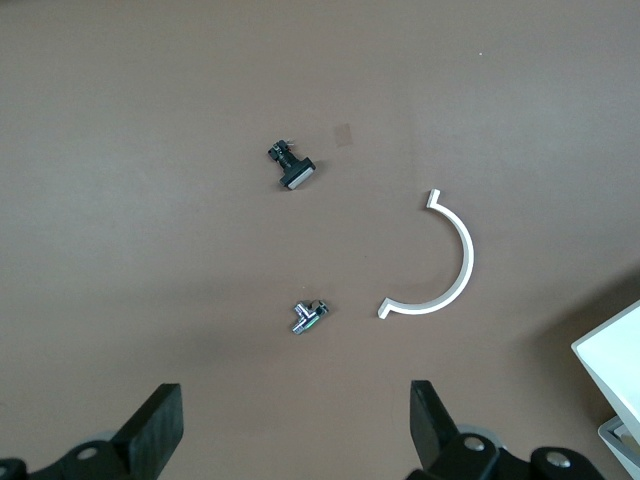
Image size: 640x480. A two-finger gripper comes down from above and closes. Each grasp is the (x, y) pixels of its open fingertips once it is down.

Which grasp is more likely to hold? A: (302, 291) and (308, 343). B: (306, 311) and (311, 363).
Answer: A

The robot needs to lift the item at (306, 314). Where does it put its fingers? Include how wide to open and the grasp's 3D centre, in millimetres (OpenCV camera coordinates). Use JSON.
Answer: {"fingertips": [[294, 297], [318, 326]], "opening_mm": 56, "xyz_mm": [-24, 98, 562]}

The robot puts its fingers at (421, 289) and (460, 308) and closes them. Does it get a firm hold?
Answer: Yes

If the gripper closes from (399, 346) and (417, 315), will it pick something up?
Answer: No

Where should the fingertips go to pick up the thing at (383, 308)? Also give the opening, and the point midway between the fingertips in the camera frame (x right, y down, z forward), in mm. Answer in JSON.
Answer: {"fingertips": [[451, 272], [472, 281]], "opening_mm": 32, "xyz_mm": [196, 46, 546]}

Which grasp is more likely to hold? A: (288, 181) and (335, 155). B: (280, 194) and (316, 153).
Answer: B

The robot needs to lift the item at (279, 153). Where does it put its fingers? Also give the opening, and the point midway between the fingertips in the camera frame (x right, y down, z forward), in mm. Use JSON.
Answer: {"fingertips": [[271, 188], [319, 151]], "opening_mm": 85, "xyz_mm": [-39, -103, 540]}

